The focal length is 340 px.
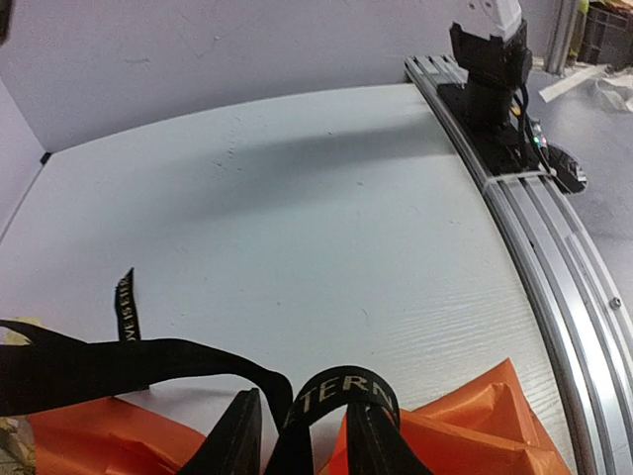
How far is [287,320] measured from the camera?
0.899ft

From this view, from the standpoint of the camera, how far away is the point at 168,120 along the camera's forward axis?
0.521 meters

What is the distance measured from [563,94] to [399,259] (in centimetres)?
46.4

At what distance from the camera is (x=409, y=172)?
1.200ft

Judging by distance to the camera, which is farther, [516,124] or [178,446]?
[516,124]

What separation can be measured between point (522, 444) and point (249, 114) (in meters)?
0.503

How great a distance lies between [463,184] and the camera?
346mm

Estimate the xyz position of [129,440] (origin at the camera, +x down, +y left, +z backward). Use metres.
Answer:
(0.113, 0.096, -0.140)

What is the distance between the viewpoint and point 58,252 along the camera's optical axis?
14.27 inches

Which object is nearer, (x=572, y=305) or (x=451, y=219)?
(x=572, y=305)

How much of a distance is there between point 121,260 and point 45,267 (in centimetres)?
13.5

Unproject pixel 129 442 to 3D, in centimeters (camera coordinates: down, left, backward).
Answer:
(11.4, 9.7, -13.9)

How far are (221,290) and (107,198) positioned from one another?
0.253m

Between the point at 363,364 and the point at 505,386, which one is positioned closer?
the point at 505,386

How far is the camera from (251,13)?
16.91 inches

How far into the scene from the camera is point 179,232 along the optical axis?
354mm

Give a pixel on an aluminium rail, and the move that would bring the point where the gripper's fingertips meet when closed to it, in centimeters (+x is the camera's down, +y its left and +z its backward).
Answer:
(554,258), offset (-2.6, -23.1, -16.5)

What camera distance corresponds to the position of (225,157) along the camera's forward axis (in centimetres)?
42.7
